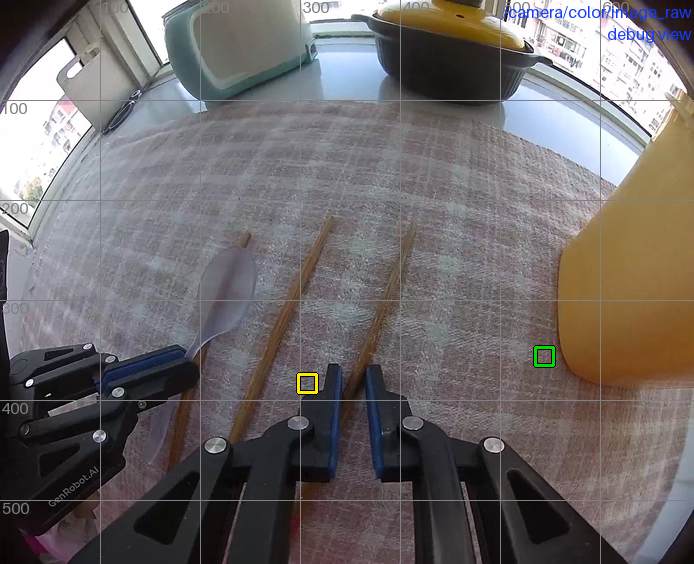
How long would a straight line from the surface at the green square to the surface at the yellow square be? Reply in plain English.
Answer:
Just about 13.2 centimeters.
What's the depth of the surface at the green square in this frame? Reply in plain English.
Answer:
It's 12.0 centimeters away.
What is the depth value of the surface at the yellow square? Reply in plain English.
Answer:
Roughly 12.9 centimeters from the viewpoint.
